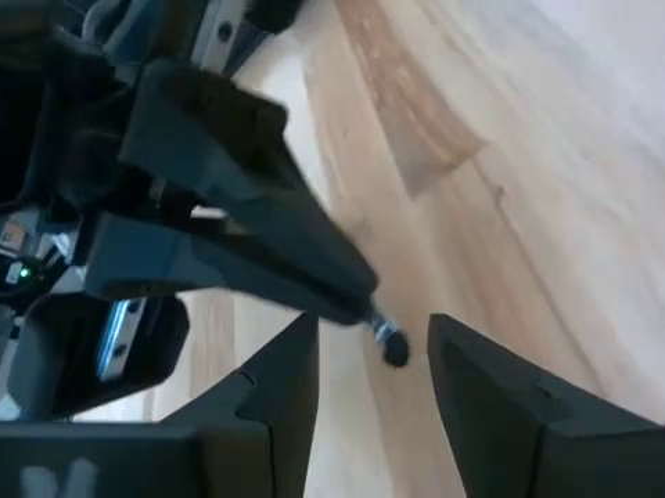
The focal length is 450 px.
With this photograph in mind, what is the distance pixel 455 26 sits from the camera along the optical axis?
0.759 feet

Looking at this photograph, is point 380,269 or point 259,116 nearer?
point 259,116

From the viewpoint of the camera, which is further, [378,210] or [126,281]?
[378,210]

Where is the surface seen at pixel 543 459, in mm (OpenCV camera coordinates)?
(28, 28, 59)

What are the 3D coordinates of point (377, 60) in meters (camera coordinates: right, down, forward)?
(0.027, -0.113, 0.270)

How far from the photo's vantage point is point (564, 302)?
0.141 meters

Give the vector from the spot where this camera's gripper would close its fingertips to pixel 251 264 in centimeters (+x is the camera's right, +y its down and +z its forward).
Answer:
(-3.3, -1.4, 2.0)

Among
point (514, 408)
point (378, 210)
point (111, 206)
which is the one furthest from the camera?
point (378, 210)

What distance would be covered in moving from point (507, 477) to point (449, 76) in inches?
7.66

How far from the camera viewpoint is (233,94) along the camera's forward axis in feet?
0.465

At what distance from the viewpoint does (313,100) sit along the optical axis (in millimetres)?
307

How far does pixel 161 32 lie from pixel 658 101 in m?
0.157

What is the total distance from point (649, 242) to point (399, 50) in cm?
17.7

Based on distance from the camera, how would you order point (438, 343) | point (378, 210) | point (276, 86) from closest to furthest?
point (438, 343), point (378, 210), point (276, 86)

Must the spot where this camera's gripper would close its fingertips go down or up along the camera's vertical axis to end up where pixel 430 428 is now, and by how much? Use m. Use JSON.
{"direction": "down", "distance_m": 0.043}

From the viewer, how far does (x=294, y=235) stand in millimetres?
130

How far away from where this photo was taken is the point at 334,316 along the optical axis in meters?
0.126

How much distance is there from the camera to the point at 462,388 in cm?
8.4

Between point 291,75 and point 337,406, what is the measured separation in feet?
0.845

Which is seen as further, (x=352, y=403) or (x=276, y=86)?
(x=276, y=86)

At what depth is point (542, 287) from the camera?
147mm

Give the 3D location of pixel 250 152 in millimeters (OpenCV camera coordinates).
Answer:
(-26, -31, 145)

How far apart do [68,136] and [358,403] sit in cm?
13.9

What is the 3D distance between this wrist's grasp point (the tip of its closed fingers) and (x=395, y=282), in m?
0.085

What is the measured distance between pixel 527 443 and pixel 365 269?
7.5cm

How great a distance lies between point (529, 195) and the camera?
16.4cm

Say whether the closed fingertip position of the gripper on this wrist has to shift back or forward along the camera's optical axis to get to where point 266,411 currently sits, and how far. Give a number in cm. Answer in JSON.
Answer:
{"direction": "back", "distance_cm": 4.8}
